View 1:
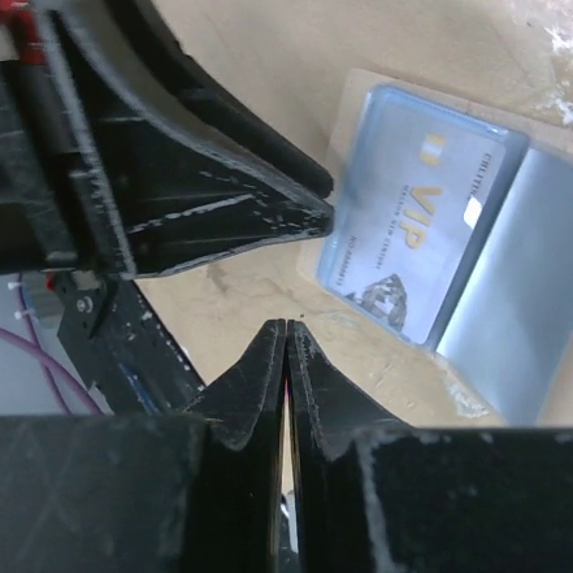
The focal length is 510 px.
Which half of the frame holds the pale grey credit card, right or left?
right
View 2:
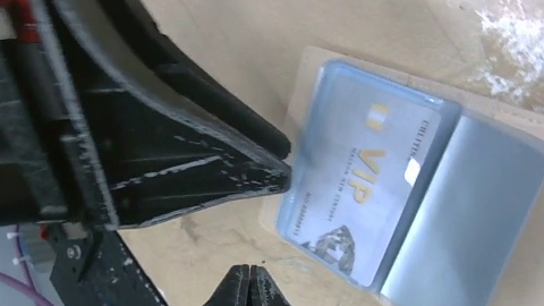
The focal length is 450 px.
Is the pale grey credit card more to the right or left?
right
